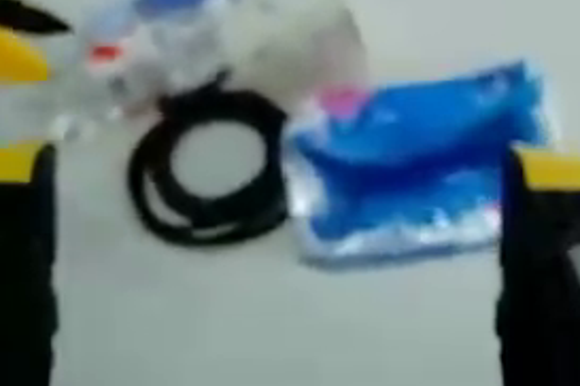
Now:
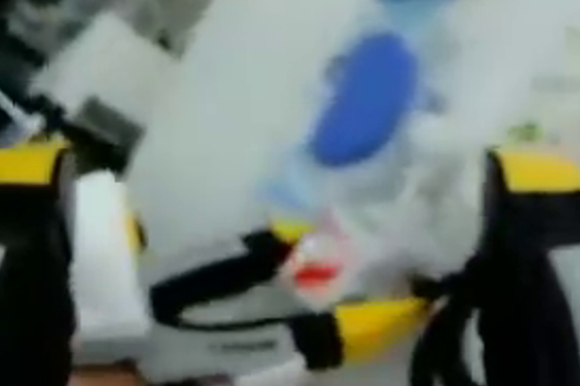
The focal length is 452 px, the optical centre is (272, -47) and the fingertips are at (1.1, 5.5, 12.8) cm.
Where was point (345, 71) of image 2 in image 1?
out of view
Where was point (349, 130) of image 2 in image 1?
out of view
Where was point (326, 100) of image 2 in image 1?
out of view
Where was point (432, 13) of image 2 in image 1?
out of view
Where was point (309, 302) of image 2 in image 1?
[89, 69]
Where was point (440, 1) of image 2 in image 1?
out of view
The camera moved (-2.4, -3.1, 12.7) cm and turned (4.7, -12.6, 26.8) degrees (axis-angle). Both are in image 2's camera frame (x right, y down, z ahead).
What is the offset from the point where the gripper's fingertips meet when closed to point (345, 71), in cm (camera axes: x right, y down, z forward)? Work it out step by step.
In image 1: out of view, so can't triangulate
Depth by eye ≈ 34.7 cm
Right of the camera ≈ 5.8 cm
Down from the camera ≈ 9.4 cm
From the fingertips = (right, down, depth) - fingertips = (5.8, 9.4, 34.7) - (1.1, 5.5, 12.8) = (4.7, 3.9, 21.9) cm
Between the fingers? no
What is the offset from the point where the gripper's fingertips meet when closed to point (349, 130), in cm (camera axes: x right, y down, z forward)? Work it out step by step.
In image 1: out of view, so can't triangulate
Depth by eye ≈ 29.6 cm
Right of the camera ≈ 5.4 cm
Down from the camera ≈ 12.4 cm
From the fingertips = (right, down, depth) - fingertips = (5.4, 12.4, 29.6) - (1.1, 5.5, 12.8) = (4.3, 6.9, 16.8) cm
Between the fingers? no
